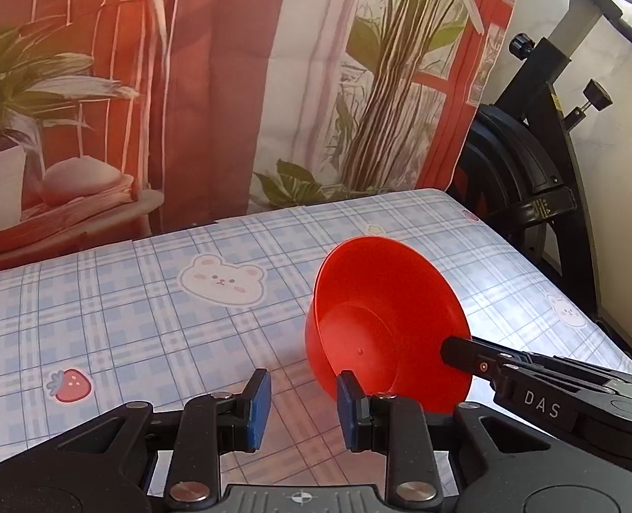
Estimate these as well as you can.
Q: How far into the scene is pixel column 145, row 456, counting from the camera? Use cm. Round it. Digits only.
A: 7
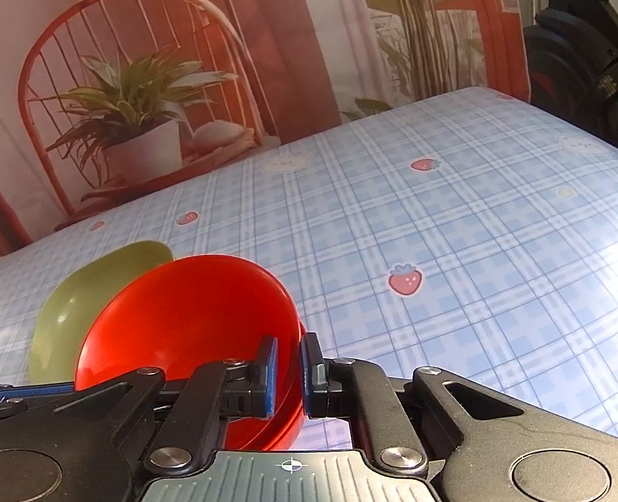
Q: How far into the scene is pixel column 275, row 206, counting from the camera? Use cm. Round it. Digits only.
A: 42
